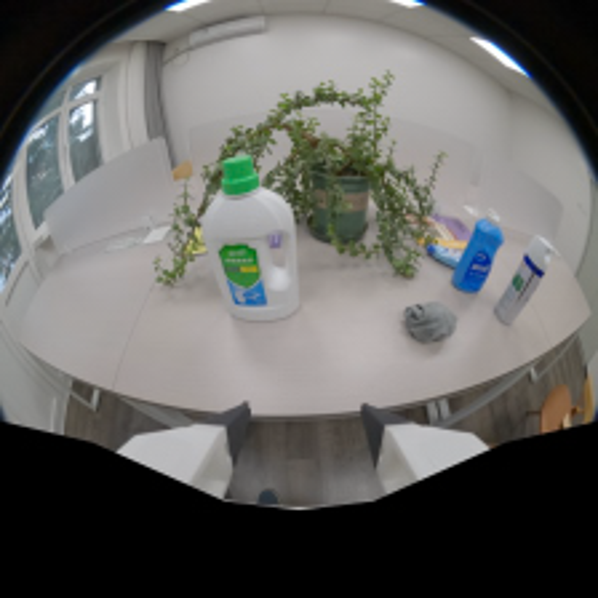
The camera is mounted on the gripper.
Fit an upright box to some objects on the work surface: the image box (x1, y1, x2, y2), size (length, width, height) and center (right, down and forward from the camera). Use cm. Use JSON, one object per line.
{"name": "gray cloth", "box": [406, 302, 457, 344], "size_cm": [8.5, 5.1, 5.7], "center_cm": [21.2, 4.1, 33.6]}

